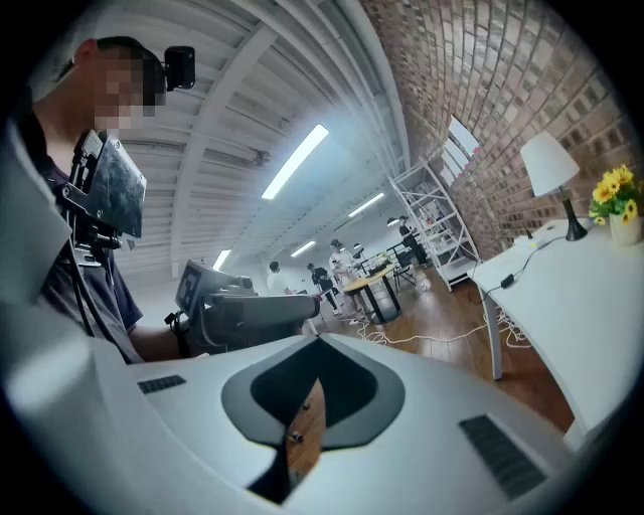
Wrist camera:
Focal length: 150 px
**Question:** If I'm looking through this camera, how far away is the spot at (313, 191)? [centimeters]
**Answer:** I'd estimate 333.8 centimeters.

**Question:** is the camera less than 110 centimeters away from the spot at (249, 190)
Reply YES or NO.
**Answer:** NO

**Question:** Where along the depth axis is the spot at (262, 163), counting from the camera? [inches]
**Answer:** Roughly 55.7 inches from the viewpoint.

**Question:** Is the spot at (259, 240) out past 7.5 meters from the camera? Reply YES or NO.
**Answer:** NO

